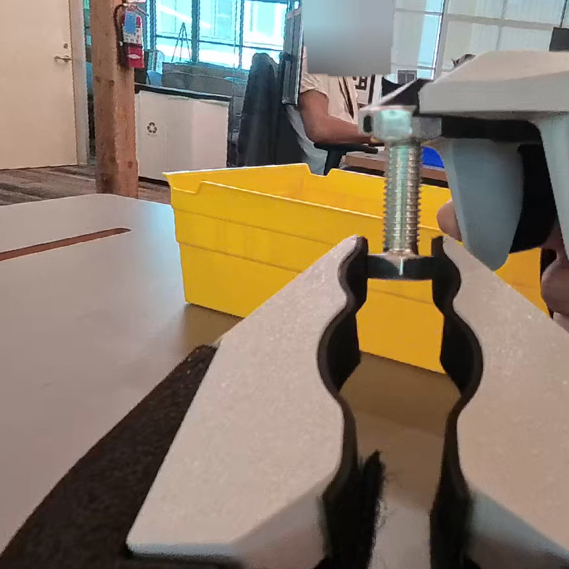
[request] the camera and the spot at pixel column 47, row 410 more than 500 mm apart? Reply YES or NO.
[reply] NO.
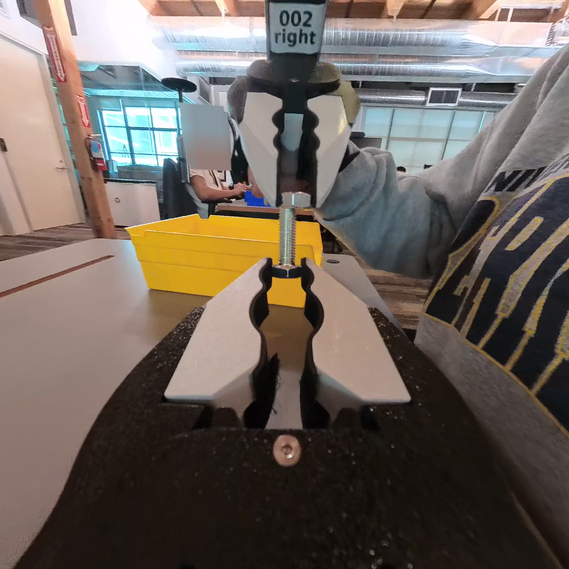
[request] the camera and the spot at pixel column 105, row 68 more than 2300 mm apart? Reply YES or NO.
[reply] YES.
